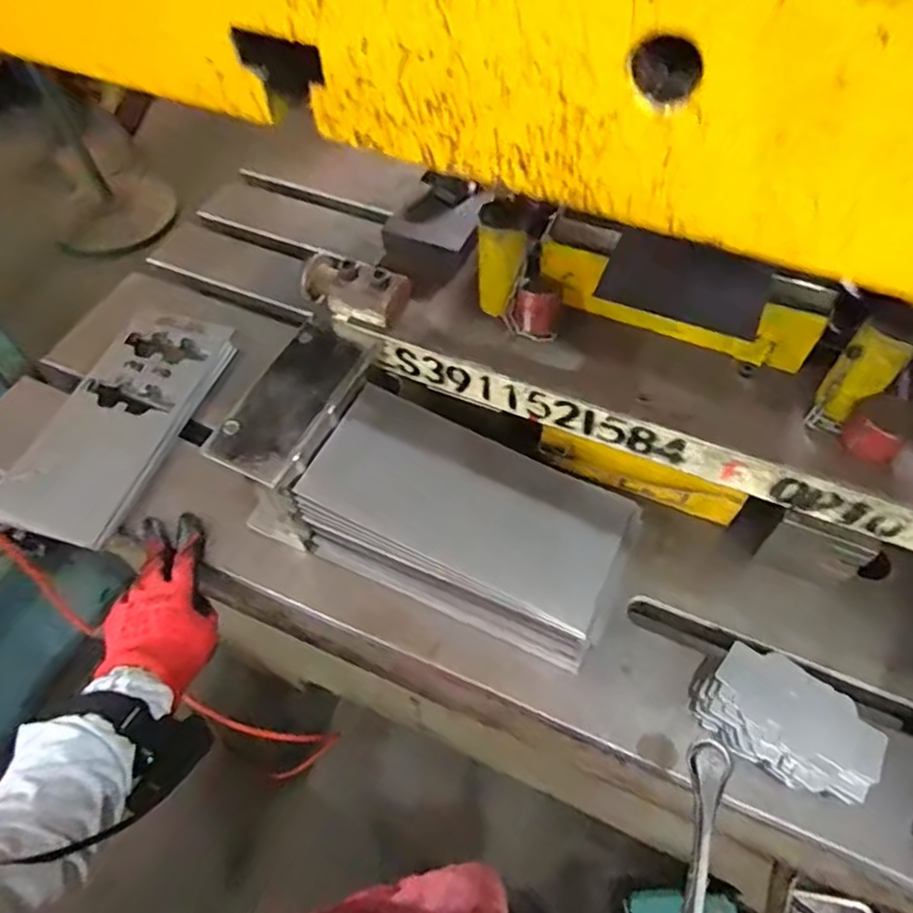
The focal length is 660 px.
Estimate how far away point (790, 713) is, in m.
0.487
